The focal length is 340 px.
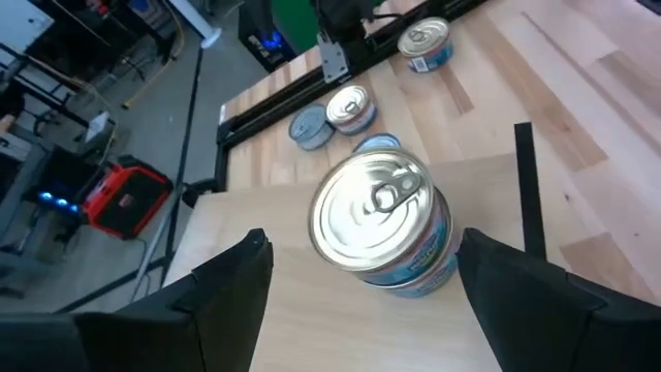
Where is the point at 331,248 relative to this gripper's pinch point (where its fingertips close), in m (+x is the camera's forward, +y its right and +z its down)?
(0.099, -0.012, 0.018)

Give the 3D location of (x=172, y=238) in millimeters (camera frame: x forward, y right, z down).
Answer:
(2378, -1149, 352)

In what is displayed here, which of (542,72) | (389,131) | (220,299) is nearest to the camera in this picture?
(220,299)

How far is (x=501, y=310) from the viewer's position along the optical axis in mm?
83

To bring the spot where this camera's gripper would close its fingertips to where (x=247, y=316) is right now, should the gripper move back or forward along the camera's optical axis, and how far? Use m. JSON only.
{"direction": "back", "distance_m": 0.026}

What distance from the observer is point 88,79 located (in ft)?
15.180

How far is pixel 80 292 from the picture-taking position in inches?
102.88

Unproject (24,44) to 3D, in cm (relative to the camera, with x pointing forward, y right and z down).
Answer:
(397.3, -371.1, -172.6)

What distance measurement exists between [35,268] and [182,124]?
6.065 feet

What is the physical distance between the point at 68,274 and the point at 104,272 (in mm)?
608

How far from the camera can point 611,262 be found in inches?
12.52

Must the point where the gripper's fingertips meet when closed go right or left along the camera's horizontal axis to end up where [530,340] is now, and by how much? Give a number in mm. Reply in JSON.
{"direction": "right", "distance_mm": 33}

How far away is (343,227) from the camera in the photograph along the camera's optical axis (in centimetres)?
21.2

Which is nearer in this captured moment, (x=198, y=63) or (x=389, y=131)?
(x=389, y=131)

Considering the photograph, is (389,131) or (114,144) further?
(114,144)

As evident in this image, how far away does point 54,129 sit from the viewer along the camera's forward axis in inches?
178.69

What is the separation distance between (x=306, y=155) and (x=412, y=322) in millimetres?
437

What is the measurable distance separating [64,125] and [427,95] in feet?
18.538

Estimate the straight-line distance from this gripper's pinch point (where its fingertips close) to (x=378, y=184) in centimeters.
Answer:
11.0

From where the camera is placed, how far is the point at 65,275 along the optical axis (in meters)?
2.897

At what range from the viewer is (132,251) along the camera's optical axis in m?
2.514

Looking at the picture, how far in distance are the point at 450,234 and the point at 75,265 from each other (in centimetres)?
359.6

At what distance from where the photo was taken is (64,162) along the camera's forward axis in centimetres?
313.9

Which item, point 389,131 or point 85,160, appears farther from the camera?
point 85,160

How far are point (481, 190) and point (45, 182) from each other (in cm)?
389.2

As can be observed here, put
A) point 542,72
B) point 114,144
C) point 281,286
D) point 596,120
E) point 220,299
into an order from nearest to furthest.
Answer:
1. point 220,299
2. point 281,286
3. point 596,120
4. point 542,72
5. point 114,144

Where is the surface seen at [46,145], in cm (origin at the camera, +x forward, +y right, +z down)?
(331.4, -287.8, -43.9)
